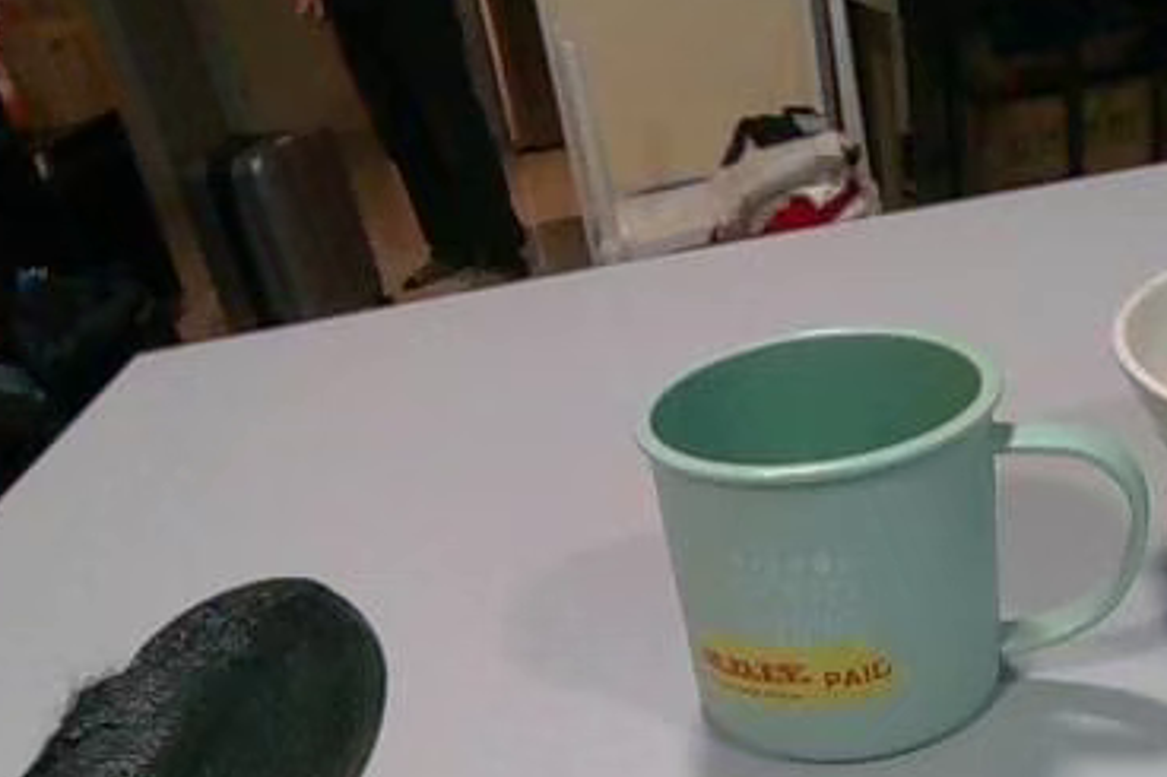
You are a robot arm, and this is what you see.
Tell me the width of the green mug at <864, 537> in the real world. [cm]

10.3 cm

